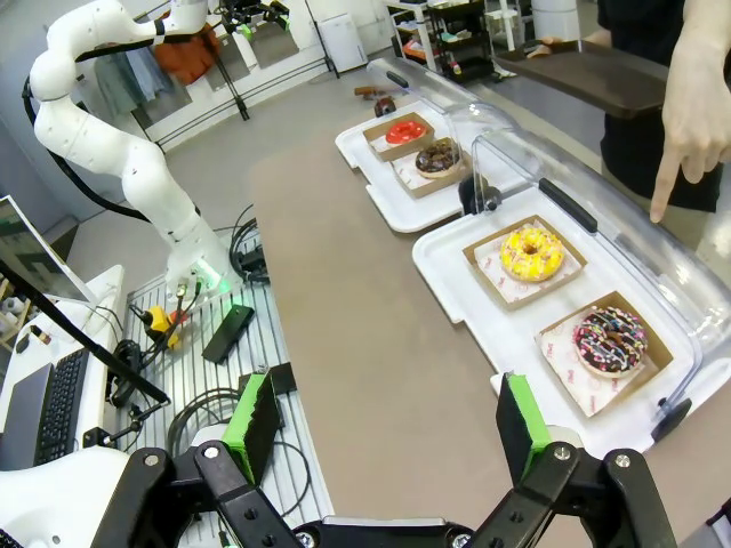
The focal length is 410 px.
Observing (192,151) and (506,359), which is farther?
(192,151)

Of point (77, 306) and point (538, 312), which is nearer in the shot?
point (538, 312)

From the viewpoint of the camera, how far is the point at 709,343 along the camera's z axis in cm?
26.8

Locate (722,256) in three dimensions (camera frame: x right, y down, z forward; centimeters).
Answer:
(164.4, -12.5, 138.9)

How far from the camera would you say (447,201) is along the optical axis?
73.4 centimetres

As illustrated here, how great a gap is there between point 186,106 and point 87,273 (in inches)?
76.94

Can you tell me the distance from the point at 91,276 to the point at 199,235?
2.613 metres

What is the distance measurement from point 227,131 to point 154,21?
120.97 inches

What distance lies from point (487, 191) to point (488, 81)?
2.704 metres

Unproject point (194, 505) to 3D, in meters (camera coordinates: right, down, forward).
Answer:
(-0.046, 0.060, 0.094)

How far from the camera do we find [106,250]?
301.2 cm

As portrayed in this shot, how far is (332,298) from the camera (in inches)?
26.87

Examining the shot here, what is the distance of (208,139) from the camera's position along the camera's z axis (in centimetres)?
371.0

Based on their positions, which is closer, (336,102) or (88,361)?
(88,361)

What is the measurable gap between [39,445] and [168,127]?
3844 mm

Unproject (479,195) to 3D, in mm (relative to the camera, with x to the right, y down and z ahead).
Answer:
(182, -141, 638)

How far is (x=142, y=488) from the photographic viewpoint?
78mm

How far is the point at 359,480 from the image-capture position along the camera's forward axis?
47.1 cm

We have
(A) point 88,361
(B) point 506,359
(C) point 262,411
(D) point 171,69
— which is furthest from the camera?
(D) point 171,69

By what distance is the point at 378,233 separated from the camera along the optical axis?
752 millimetres

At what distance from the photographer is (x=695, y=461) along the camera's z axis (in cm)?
34.0

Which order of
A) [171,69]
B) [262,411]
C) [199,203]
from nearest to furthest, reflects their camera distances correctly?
[262,411], [199,203], [171,69]

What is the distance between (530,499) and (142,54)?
163.00 inches
